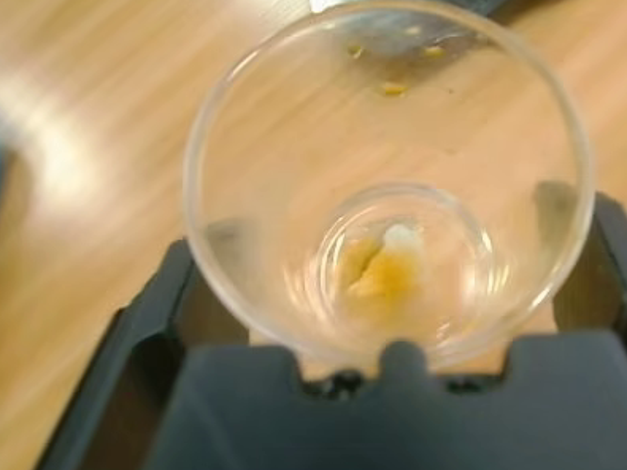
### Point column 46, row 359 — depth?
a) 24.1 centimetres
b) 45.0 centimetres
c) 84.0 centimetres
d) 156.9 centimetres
a

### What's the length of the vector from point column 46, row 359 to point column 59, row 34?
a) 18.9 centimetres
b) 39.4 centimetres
a

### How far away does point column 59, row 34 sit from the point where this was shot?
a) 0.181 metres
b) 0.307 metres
b

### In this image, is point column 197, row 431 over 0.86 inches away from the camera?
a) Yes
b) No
a

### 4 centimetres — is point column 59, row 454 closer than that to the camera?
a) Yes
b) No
b

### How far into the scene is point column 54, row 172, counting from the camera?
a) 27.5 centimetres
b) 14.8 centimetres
a

